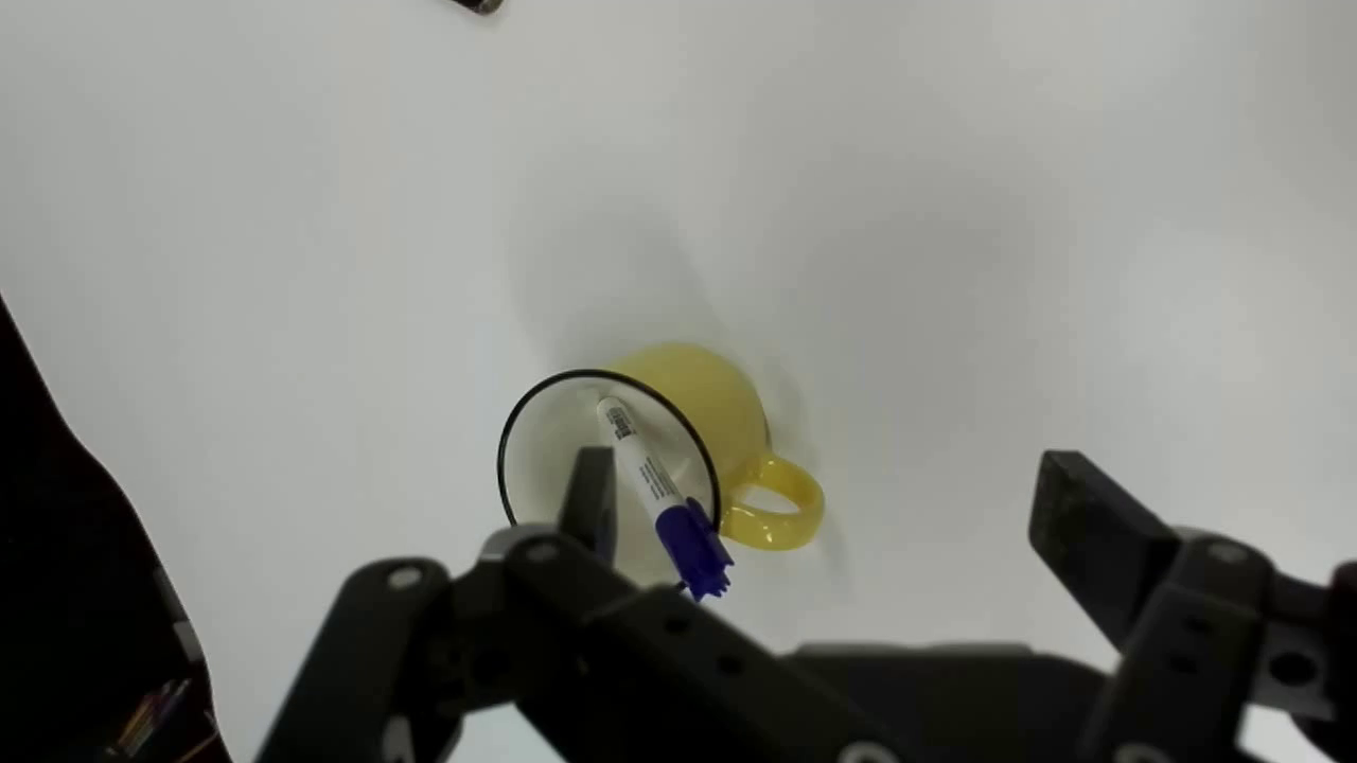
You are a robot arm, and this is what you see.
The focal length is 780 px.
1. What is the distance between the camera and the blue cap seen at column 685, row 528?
11.3 inches
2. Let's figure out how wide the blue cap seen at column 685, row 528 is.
0.7 inches
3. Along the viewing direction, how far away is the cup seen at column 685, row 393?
12.1 inches
